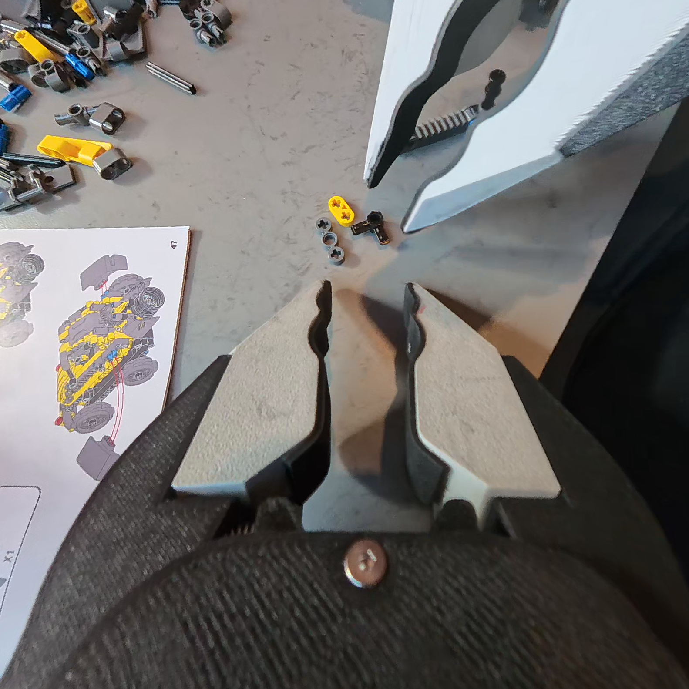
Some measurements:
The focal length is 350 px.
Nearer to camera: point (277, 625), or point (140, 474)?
point (277, 625)

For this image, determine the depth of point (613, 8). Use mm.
68 millimeters

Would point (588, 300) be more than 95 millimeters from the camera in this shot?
yes

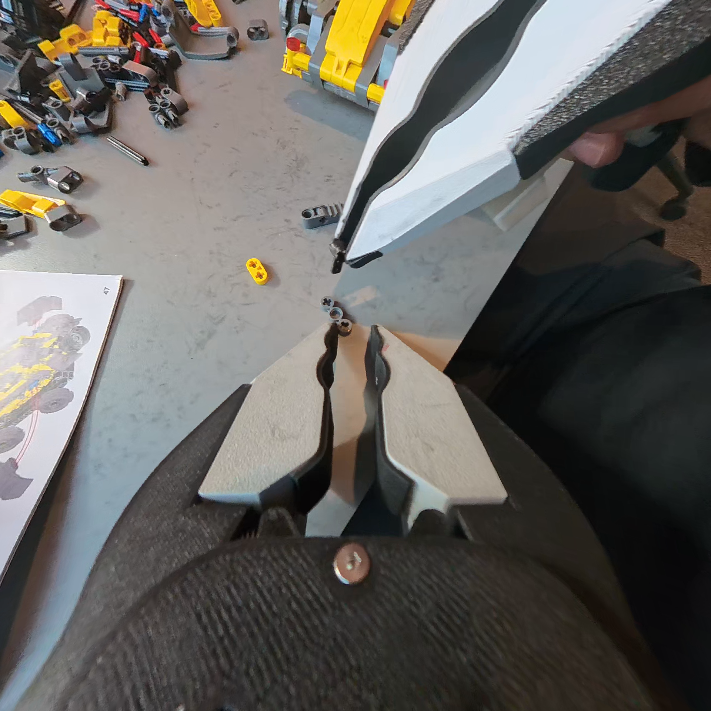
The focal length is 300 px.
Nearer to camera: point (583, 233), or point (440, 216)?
point (440, 216)

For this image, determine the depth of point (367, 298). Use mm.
161 millimeters

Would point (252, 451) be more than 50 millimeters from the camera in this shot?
yes

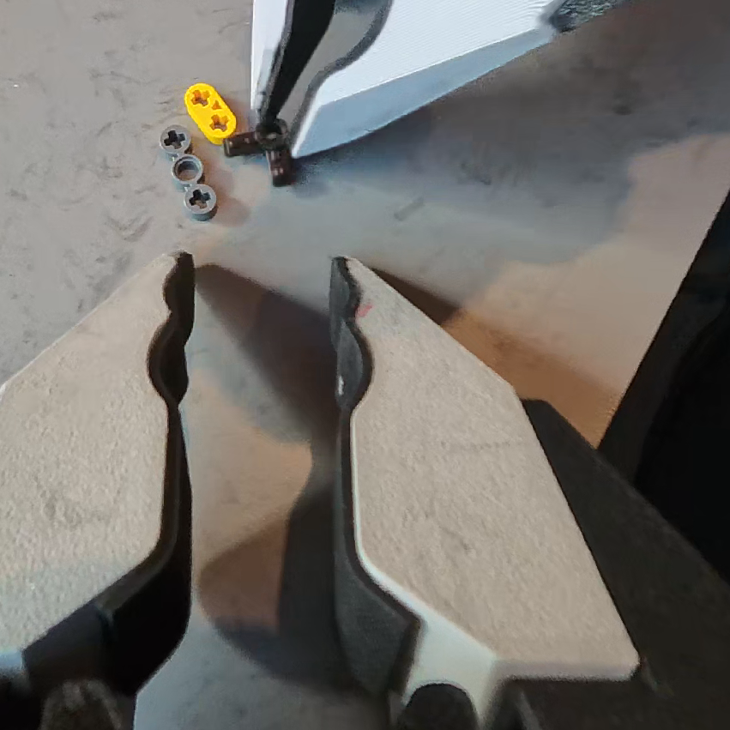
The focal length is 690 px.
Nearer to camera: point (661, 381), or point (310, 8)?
point (310, 8)

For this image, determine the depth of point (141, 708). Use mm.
133 millimeters

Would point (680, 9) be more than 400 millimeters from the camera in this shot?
no

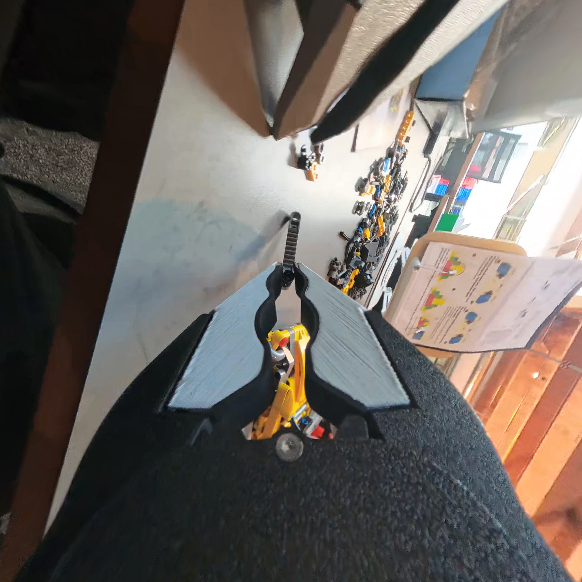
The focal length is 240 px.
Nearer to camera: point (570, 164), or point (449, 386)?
point (449, 386)

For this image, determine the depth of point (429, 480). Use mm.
47 millimeters

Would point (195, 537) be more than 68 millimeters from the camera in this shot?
no

